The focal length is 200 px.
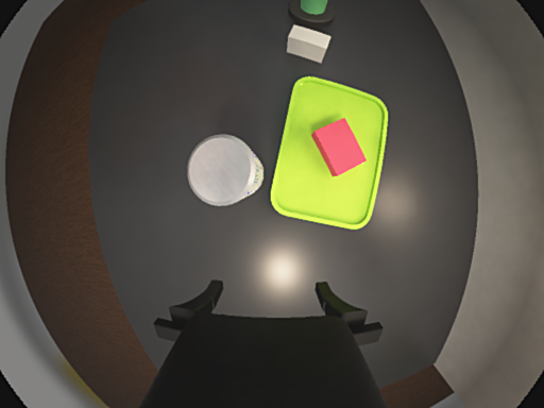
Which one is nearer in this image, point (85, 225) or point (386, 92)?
point (386, 92)

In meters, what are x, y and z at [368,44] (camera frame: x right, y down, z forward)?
(0.182, -0.302, 0.256)

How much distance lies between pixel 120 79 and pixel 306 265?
521 mm

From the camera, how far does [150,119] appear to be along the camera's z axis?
0.282 m

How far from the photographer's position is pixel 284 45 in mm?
263

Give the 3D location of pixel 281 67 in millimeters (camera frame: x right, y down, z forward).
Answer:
(15, -222, 269)

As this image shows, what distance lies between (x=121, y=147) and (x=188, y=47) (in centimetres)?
22.6

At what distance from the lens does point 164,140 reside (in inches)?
11.27

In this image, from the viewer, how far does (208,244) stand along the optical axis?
30.5cm

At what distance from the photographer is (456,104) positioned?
262mm

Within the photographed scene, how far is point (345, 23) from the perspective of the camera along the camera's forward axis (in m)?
0.252

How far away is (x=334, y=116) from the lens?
0.901 feet

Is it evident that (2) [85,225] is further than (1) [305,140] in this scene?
Yes

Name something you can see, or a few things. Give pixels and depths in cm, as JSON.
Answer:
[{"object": "block", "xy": [338, 147], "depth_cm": 25.4}, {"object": "tray", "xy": [307, 167], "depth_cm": 28.5}, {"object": "can", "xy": [223, 170], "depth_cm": 17.0}]

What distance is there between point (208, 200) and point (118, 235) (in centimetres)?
29.0

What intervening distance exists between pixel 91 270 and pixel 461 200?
212.3cm

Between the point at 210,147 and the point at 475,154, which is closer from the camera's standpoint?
the point at 210,147

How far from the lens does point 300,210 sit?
0.960 feet
